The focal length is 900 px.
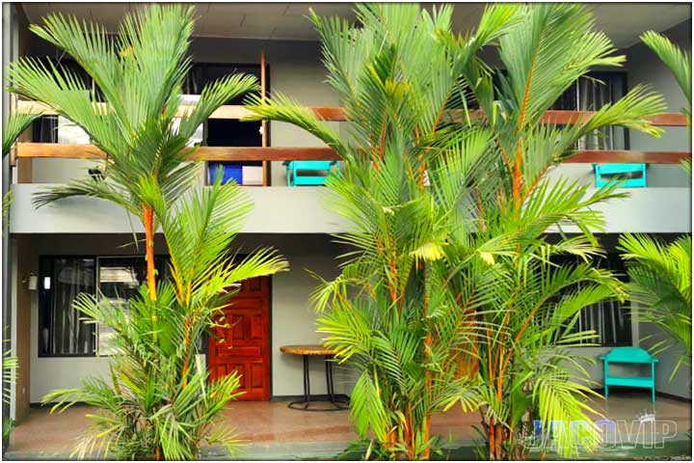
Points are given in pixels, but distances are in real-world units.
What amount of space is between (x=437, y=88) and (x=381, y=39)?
2.11 feet

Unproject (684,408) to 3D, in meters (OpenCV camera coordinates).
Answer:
(4.20, 2.20, 11.20)

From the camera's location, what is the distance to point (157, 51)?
7.70 meters

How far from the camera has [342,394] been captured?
12.5 m

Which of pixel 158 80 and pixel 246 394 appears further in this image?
pixel 246 394

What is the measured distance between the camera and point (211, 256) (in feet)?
25.1

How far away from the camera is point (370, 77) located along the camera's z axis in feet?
24.4

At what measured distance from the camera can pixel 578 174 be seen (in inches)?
448

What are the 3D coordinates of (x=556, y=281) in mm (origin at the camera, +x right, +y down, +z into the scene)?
(1788, 423, 7684)

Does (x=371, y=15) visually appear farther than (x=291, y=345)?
No

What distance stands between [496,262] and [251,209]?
259 centimetres

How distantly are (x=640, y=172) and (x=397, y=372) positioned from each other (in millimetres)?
5737

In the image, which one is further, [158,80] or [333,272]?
[333,272]

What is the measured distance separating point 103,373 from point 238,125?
3.87 meters

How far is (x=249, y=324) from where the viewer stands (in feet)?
41.7

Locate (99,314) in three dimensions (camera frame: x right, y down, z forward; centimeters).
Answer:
(-202, 68, 737)

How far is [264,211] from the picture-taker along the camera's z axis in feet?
29.5

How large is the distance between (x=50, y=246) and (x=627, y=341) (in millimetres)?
8218

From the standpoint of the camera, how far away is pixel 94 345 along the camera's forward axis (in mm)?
12219

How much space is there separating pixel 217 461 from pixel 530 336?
9.83 feet

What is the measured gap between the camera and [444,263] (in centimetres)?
763
